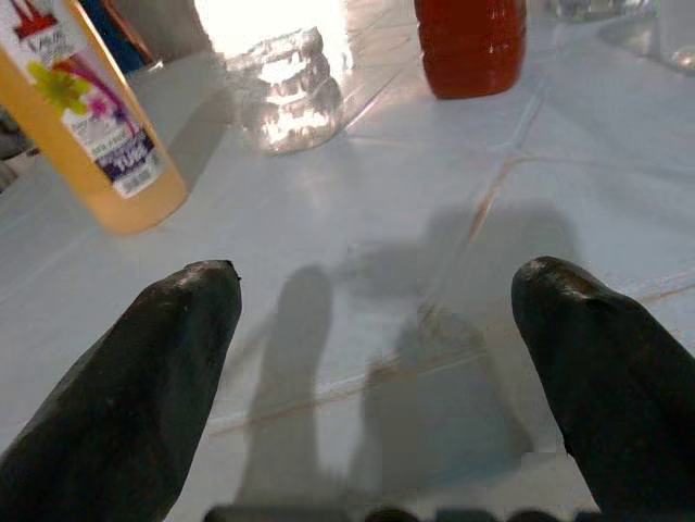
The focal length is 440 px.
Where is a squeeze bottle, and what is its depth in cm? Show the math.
Location: (92, 119)
Endpoints: (33, 139), (127, 83)
Apparent size = √((127 - 33)² + (139 - 83)²) = 109 px
True size ≈ 5.0 cm
Distance = focal length × true size / apparent size = 440 × 5.0 / 109 = 20.2 cm
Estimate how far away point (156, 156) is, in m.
0.235
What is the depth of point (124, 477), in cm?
5.8
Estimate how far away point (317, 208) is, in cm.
20.9
